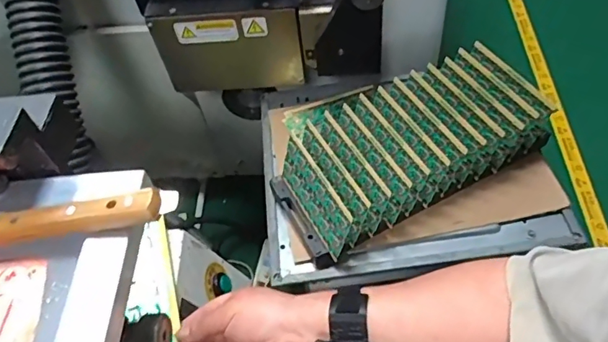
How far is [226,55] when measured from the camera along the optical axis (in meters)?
0.851

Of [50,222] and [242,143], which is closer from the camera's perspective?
[50,222]

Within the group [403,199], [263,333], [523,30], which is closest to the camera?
[263,333]

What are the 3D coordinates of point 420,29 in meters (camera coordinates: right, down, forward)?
(0.273, -0.328, 1.124)

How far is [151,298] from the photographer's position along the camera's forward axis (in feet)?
1.739

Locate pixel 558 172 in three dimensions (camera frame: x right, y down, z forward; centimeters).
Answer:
(79.0, 0.4, 148.9)

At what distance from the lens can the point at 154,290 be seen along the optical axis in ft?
1.754

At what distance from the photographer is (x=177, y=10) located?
78.8cm

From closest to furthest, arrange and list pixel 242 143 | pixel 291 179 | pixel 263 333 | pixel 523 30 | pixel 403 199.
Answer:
pixel 263 333, pixel 403 199, pixel 291 179, pixel 242 143, pixel 523 30

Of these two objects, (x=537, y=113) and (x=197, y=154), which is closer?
(x=537, y=113)

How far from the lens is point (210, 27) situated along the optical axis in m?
0.800

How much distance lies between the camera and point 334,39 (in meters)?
0.785

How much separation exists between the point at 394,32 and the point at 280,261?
65.2 cm

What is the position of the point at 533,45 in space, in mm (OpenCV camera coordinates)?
(871, -475, 1824)

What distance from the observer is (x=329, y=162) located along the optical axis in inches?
27.61

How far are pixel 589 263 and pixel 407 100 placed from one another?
441mm

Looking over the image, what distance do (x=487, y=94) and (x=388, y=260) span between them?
0.297 m

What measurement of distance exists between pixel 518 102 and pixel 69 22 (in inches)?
35.51

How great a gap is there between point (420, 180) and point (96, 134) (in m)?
0.907

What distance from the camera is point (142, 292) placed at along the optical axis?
1.745 ft

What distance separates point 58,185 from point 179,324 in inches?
8.65

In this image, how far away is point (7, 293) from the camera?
1.054ft

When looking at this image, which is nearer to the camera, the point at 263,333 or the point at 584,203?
the point at 263,333
